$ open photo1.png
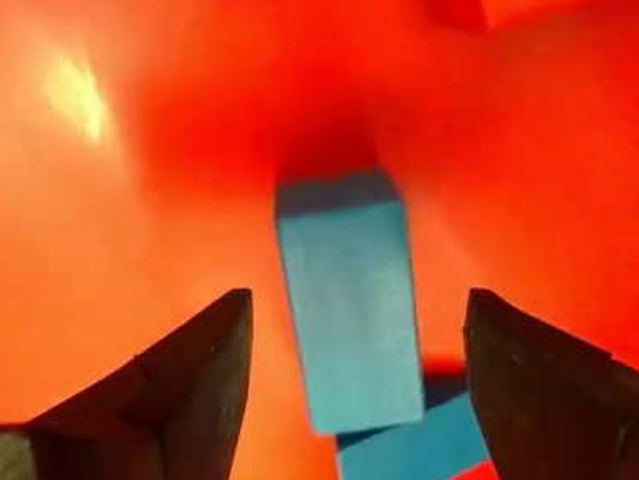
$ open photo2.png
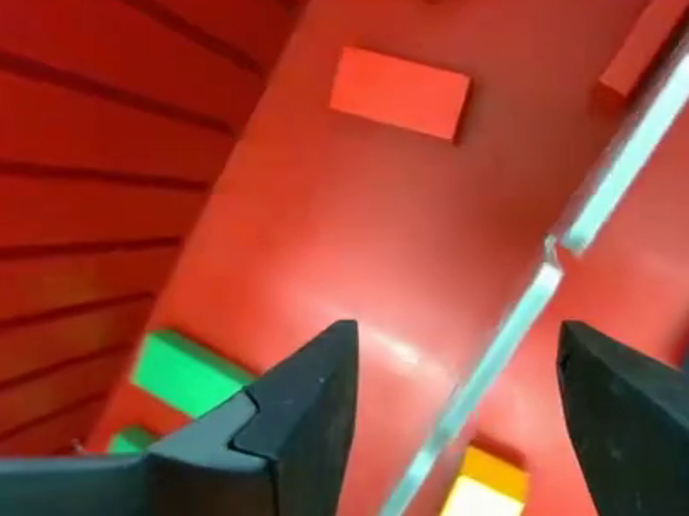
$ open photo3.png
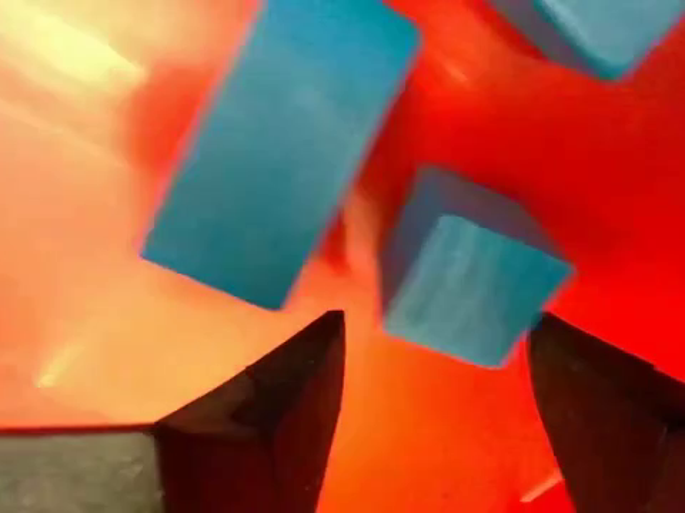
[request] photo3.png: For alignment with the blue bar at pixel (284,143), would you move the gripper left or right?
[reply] With the gripper as reference, the blue bar at pixel (284,143) sits to the left.
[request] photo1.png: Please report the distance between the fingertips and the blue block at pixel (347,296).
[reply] The blue block at pixel (347,296) is located 22 mm from the end effector's fingertips.
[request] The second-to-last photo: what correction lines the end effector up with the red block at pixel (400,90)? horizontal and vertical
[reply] The planar move that aligns the end effector with the red block at pixel (400,90) is 18 mm left and 36 mm up.
